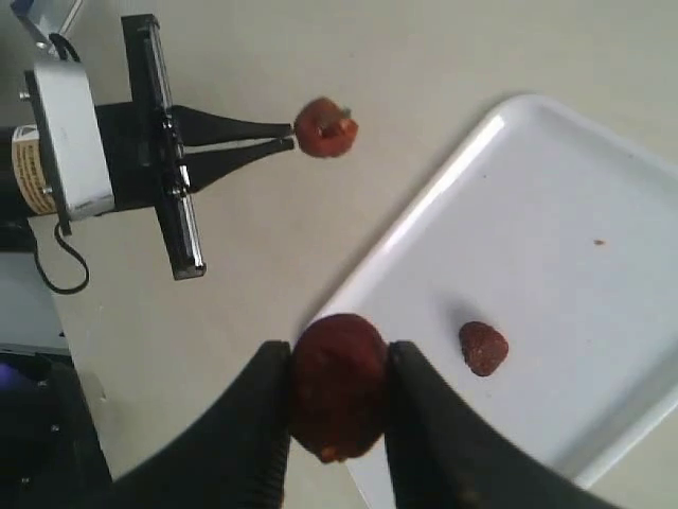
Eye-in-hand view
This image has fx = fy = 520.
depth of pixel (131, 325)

approx. 58.6cm

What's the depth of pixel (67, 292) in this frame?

approx. 70.0cm

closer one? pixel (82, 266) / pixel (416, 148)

pixel (416, 148)

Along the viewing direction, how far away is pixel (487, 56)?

approx. 39.0cm

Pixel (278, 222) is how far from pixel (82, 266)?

approx. 37.1cm

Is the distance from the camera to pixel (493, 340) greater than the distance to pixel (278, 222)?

no

